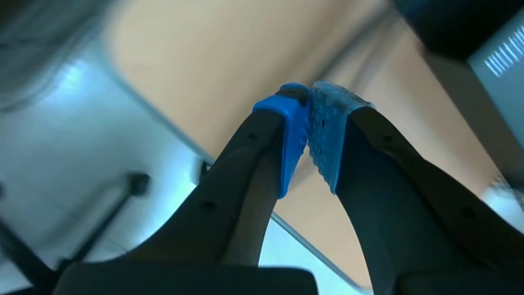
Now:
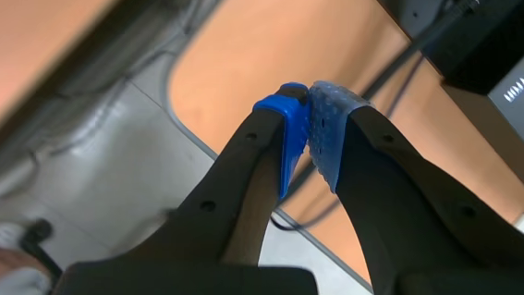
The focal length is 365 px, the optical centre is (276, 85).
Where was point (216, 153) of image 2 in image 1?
[167, 114]
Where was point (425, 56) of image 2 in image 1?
[404, 18]
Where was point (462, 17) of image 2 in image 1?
out of view
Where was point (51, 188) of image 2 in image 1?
[1, 147]
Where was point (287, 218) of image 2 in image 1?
hidden
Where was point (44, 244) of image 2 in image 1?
out of view
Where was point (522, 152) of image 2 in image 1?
[497, 126]
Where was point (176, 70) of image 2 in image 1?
[119, 17]
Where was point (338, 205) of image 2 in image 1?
[301, 176]
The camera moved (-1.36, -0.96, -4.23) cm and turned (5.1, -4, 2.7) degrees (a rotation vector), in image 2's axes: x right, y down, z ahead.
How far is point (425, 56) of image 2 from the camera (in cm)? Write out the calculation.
Same point in image 1: (404, 18)
Lens distortion: small
Without the rotation = (404, 18) rotated by (-5.1, 4, -2.7) degrees = (429, 43)
Parallax in y = 43 - 56 = -13 px
Pixels from centre = 43 - 85 = -42 px
Depth = (focal length * move down - pixels from centre * move ahead) / parallax = (365 * (-0.96) - (-42) * (-4.23)) / (-13) = (-350.4 - 177.66) / (-13) = -528.06 / (-13) = 40.6 cm
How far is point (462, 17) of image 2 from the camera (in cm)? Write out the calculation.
Same point in image 1: out of view, so can't triangulate
Estimated depth ≈ 39.9 cm
